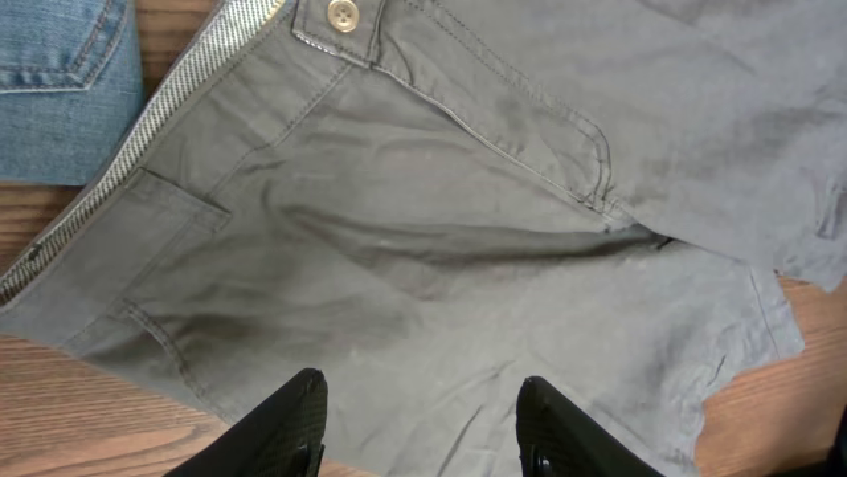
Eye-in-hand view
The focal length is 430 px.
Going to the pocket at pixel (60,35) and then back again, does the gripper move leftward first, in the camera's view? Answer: yes
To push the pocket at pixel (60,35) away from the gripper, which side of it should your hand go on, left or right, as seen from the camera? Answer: right
